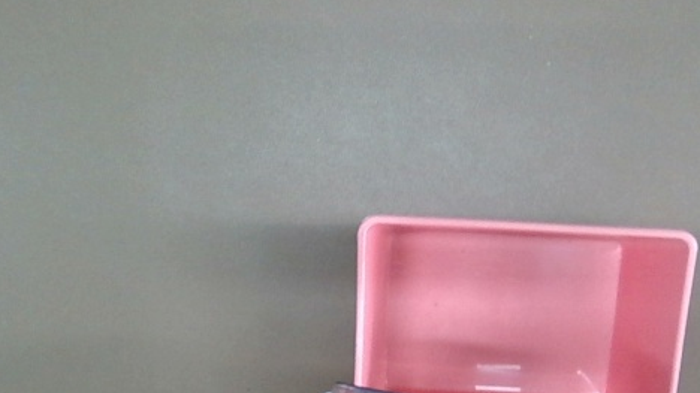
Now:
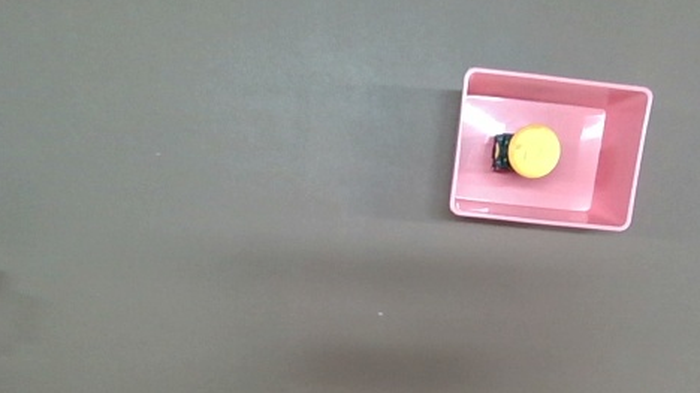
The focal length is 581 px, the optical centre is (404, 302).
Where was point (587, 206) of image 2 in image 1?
[600, 392]
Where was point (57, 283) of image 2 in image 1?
out of view
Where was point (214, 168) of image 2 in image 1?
[26, 355]
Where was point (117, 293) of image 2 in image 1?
out of view
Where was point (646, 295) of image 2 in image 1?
out of view
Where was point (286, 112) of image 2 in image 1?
[121, 272]
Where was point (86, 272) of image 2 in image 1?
out of view
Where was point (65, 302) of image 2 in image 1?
out of view
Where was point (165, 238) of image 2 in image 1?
out of view
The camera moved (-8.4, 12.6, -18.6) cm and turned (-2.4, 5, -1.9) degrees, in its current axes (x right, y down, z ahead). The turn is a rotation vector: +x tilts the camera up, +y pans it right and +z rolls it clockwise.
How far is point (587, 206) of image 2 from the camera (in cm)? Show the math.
Match in image 1: (600, 392)
Lens distortion: small
With the camera's turn undone = (600, 392) rotated by (2.4, -5, 1.9) degrees = (542, 371)
Disparity in y = 371 - 206 = 165 px
Pixels from centre = 371 - 302 = 69 px
Depth = (focal length · move down - pixels from centre · move ahead) / disparity = (581 · 12.6 - 69 · (-18.6)) / 165 = (7320.6 - (-1283.4)) / 165 = 8604 / 165 = 52.1 cm
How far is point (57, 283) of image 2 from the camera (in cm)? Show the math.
Match in image 1: out of view, so can't triangulate
Depth ≈ 51.7 cm
